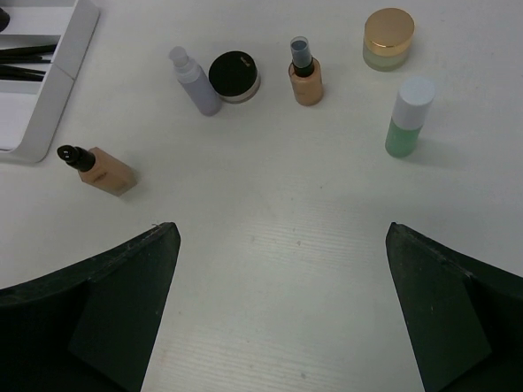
### From the camera's view, would pushing the small tan bottle at (x=101, y=170) on its left side make it slide toward the grey bottle at (x=189, y=73)?
yes

### Along the camera's left-right direction, which way would the small tan bottle at (x=101, y=170) have to move to get farther from the green-white bottle at (x=416, y=95): left or right?
left

### If this photo is mirrored horizontally, which side of the green-white bottle at (x=416, y=95) will the grey bottle at (x=189, y=73) be on, left or right?
right

